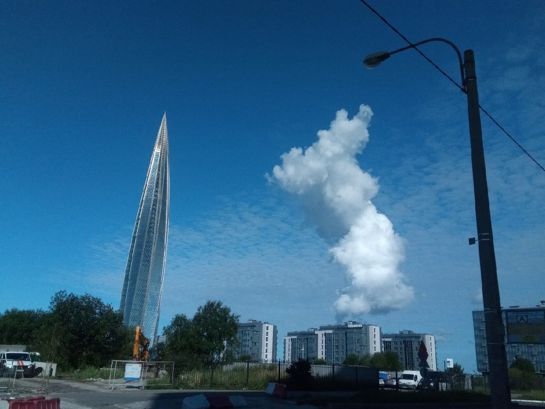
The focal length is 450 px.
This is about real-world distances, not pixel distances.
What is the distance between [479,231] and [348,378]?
1131 inches

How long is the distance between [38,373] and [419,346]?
1293 inches

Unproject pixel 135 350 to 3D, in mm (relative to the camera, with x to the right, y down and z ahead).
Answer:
(-12518, 13273, 41148)

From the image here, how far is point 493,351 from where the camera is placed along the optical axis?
6541mm

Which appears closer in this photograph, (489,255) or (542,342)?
(489,255)

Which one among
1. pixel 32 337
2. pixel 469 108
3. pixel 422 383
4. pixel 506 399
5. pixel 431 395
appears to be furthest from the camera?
pixel 32 337

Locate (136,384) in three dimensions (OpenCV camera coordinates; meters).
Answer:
(-8.73, 11.51, 28.90)

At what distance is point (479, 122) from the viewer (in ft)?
24.9

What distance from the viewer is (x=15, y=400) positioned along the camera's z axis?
12493 millimetres

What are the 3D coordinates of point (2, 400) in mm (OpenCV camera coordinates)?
(-7620, 5522, 12672)

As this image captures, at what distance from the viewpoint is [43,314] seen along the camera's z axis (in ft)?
251

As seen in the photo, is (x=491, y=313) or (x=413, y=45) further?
(x=413, y=45)

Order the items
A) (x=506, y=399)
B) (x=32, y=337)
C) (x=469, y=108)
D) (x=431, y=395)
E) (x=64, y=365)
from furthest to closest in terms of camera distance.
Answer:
1. (x=32, y=337)
2. (x=64, y=365)
3. (x=431, y=395)
4. (x=469, y=108)
5. (x=506, y=399)

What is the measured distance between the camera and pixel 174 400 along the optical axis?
21.1m

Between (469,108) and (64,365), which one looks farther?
(64,365)

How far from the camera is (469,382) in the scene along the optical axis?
128ft

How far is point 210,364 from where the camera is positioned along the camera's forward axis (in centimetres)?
3507

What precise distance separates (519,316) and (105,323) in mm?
55303

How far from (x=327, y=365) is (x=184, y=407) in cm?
1831

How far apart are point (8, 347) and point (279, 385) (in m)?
45.9

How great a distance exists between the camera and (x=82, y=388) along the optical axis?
2794cm

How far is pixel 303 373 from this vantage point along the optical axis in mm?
29136

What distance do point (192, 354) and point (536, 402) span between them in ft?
135
